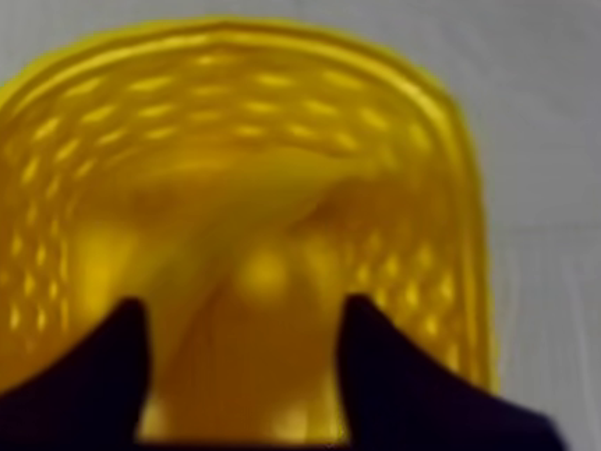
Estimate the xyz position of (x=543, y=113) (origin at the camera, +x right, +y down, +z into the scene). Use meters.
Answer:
(0.165, -0.074, 0.336)

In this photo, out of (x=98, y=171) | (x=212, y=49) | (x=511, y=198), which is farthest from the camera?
(x=511, y=198)

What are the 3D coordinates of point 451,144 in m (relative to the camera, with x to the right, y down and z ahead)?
(0.058, -0.031, 0.202)

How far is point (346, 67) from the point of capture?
206mm

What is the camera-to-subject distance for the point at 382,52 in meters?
0.195

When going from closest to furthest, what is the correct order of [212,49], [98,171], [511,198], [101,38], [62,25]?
[101,38], [212,49], [98,171], [62,25], [511,198]

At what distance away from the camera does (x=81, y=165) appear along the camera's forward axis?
8.62 inches

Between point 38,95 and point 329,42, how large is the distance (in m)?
0.108

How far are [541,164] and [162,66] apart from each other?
0.814ft

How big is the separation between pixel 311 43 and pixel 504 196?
177 mm

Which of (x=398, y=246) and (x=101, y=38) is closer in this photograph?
(x=101, y=38)

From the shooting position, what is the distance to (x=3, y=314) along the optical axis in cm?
16.6

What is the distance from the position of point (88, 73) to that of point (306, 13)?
0.168 meters

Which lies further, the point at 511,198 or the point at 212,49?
the point at 511,198

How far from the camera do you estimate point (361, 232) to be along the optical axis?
0.259 m

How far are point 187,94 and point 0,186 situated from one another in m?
0.088

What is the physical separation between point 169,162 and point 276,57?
0.283 feet

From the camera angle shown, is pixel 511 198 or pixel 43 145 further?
pixel 511 198

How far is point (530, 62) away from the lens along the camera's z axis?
1.124 ft

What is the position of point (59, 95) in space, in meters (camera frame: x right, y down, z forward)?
(-0.087, -0.047, 0.179)

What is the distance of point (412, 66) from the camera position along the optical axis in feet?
0.647

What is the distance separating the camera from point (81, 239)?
0.766 ft

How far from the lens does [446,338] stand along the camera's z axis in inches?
8.13
